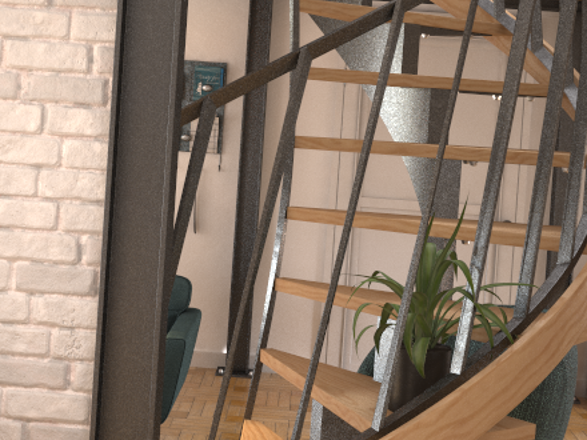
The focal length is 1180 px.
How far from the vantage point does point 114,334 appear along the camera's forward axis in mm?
2619

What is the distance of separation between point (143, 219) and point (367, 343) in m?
4.97

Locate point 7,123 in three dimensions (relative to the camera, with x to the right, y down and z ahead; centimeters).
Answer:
(-64, -22, 262)

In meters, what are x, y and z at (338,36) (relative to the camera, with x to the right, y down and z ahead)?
(0.11, -0.43, 2.78)

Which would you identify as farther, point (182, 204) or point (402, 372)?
point (402, 372)

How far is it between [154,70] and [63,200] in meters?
0.36

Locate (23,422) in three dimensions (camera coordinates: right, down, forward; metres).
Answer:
(-0.61, 0.45, 2.68)

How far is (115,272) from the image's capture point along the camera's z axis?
2605mm

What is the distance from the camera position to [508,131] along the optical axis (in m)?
3.00

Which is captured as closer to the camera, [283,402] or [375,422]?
[375,422]

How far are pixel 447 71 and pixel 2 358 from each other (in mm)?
5025

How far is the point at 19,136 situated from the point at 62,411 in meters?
0.62

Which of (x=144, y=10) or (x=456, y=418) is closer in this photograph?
(x=144, y=10)

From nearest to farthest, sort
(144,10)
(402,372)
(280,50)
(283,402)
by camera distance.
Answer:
(144,10), (402,372), (283,402), (280,50)

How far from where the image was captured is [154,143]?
258 cm

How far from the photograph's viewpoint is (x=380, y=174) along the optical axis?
289 inches

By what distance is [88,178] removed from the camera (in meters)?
2.63

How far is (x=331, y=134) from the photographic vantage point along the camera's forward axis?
7.33m

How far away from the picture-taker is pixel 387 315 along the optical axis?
133 inches

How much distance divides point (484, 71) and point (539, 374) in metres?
4.43

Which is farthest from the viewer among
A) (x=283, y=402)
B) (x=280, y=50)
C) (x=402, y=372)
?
(x=280, y=50)

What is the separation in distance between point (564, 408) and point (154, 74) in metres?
2.27

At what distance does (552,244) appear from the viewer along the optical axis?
11.2ft
